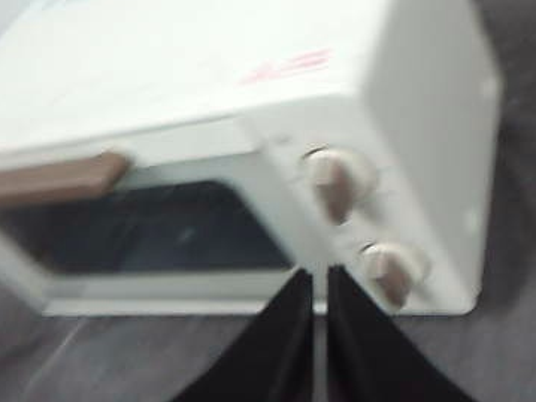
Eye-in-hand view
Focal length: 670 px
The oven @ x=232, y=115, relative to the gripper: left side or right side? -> left
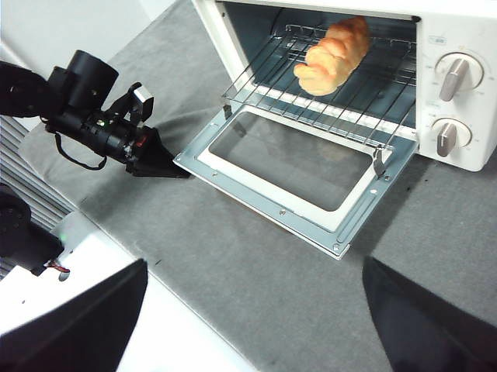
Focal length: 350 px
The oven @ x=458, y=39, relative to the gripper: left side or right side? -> right
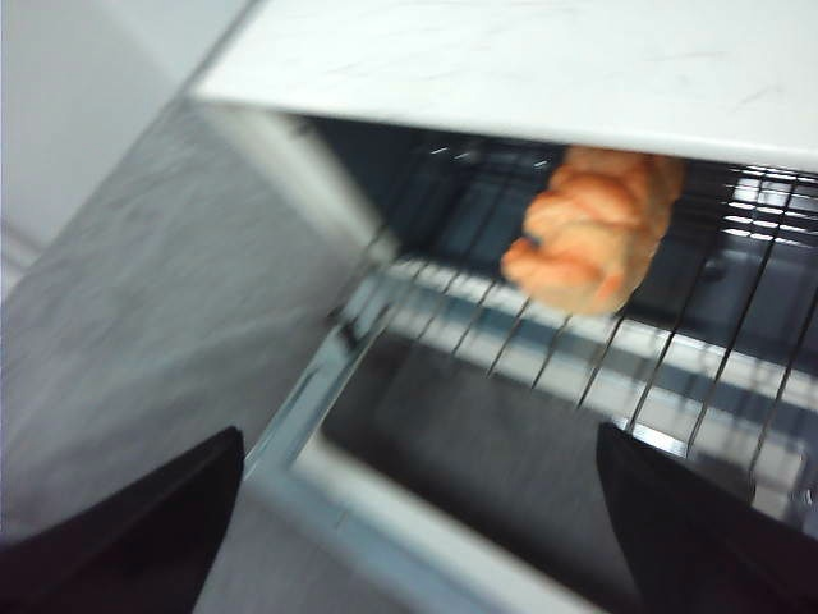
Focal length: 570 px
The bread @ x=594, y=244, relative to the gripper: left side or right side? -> right
